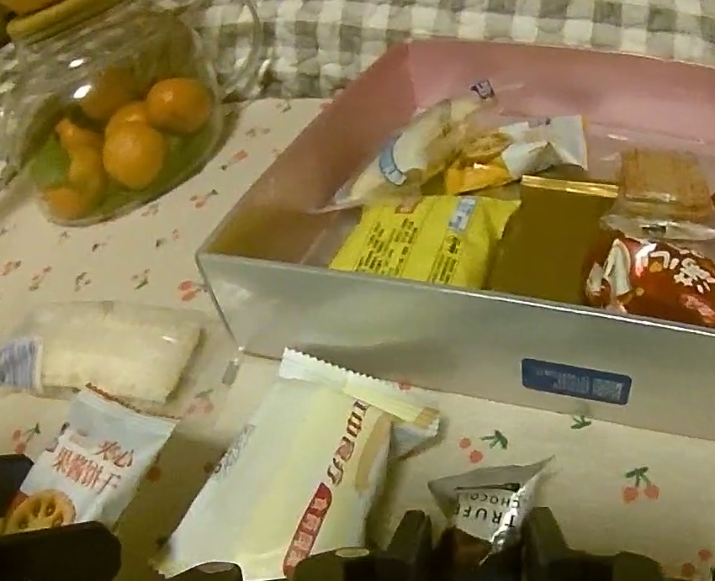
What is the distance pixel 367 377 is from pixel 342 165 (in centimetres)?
11.7

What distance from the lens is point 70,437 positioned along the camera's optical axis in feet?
0.561

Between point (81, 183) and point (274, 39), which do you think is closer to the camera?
point (81, 183)

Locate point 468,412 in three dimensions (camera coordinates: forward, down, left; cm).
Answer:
(19.1, 3.8, -3.5)

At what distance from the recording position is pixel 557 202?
9.86 inches

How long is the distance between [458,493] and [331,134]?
7.45 inches

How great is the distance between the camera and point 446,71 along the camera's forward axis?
1.092 ft

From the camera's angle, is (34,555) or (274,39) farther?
(274,39)

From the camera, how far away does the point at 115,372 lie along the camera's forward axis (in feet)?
0.739

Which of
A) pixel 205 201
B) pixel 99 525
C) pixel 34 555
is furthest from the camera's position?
pixel 205 201

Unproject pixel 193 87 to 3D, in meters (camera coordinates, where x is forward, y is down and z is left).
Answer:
(0.351, -0.120, 0.100)

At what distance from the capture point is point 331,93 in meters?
0.393

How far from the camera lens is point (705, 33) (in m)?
0.288

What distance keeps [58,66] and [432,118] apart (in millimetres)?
218

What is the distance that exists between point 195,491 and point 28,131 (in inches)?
10.85

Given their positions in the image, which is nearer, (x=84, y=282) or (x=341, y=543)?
(x=341, y=543)

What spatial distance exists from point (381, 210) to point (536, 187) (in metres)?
0.072

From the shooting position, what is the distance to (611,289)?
18.1 cm

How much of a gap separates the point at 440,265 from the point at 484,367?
4.5cm

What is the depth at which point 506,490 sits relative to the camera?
0.128 m

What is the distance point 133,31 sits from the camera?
1.072 feet

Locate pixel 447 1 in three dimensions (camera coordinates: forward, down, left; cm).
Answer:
(35.0, -17.6, -4.7)

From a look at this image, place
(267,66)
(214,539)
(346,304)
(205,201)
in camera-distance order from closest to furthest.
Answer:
(214,539)
(346,304)
(205,201)
(267,66)
